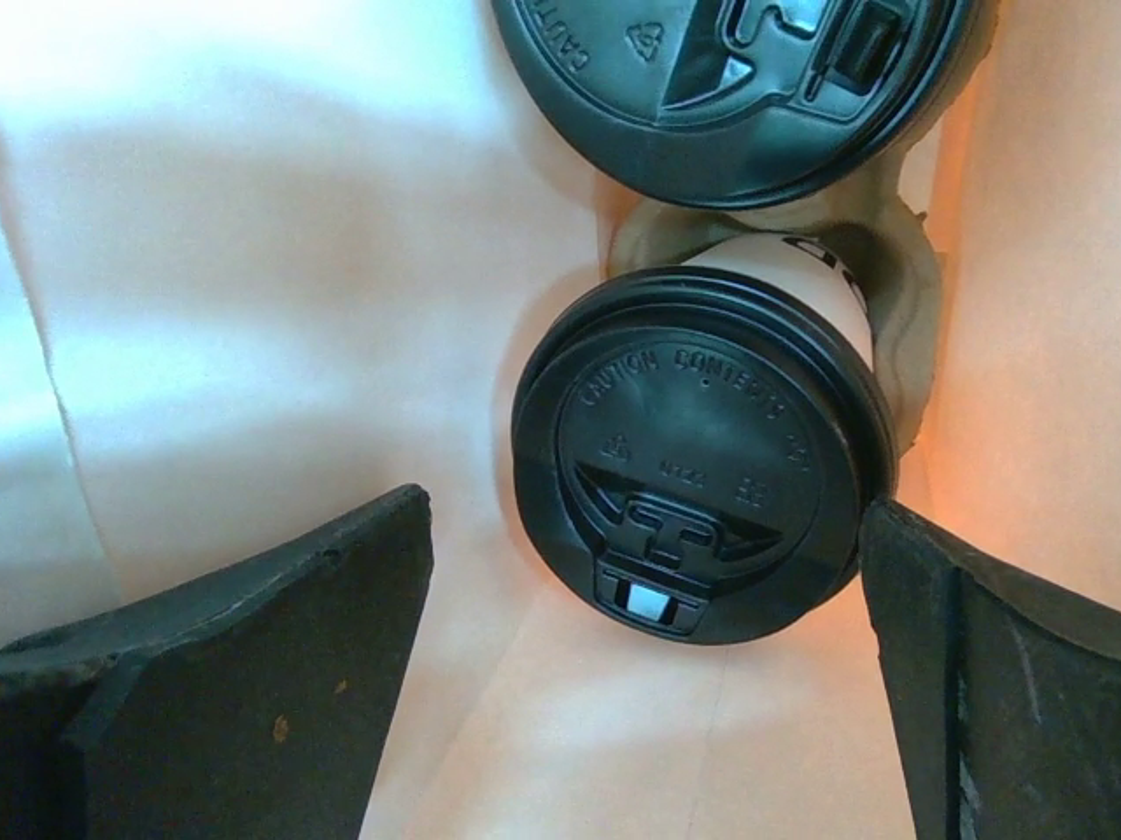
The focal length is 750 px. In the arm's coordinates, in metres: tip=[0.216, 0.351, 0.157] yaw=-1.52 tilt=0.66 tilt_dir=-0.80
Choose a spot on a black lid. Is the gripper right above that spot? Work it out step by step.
Black lid: at (705, 433)
Where the gripper would land: (623, 485)
Offset right in the picture ~ 0.014 m
Offset up in the picture ~ 0.013 m
Picture right, in the arm's axes = (cos(yaw), sin(yaw)) = (cos(-1.52), sin(-1.52)) = (0.051, -0.999)
Picture up, in the arm's axes = (-sin(yaw), cos(yaw)) = (0.999, 0.051)
Move = offset right * picture right + offset up * picture up = 0.014 * (0.051, -0.999) + 0.013 * (0.999, 0.051) = (0.014, -0.013) m
Target = tip + move = (0.216, 0.351) + (0.014, -0.013) = (0.230, 0.338) m
Length of the move = sqrt(0.014**2 + (-0.013)**2) = 0.019 m
Lined up (within 0.02 m)? 0.019 < 0.02, so yes
